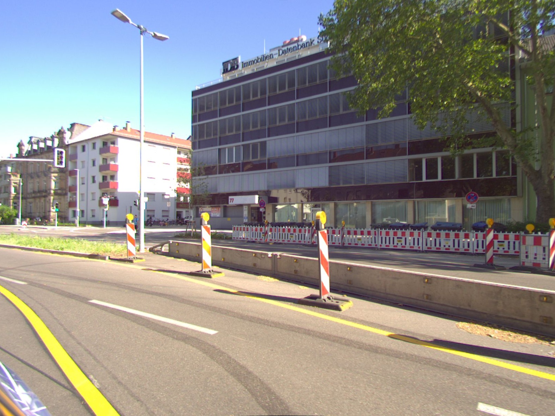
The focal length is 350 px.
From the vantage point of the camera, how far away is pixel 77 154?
202ft

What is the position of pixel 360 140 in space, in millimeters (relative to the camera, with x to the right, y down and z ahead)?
(7350, -5780, 30129)

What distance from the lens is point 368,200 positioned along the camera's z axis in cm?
2981

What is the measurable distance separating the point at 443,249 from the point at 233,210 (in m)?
27.4

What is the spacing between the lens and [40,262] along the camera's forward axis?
37.9 ft

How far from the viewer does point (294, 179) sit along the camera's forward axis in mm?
34020

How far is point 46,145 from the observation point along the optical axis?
7055 centimetres

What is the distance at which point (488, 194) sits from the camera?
24516 millimetres

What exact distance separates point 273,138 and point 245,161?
4336 mm

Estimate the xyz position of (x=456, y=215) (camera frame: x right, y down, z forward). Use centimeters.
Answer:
(1372, 58, 2619)

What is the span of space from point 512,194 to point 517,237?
10.9 metres

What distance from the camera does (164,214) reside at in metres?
62.6

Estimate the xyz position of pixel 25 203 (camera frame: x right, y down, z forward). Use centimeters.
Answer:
(-5314, -90, 7438)

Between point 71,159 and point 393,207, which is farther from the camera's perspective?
point 71,159

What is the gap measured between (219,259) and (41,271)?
492 centimetres

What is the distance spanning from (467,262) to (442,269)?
295 centimetres

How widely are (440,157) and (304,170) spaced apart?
12081 millimetres

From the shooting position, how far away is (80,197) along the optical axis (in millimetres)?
60932

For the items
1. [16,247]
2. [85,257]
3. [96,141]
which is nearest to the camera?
[85,257]

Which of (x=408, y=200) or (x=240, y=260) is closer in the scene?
(x=240, y=260)

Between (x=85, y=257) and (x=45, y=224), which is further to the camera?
(x=45, y=224)

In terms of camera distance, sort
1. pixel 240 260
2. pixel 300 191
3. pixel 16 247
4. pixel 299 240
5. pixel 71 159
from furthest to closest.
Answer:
pixel 71 159 → pixel 300 191 → pixel 299 240 → pixel 16 247 → pixel 240 260

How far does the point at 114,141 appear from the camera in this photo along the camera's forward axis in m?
56.8
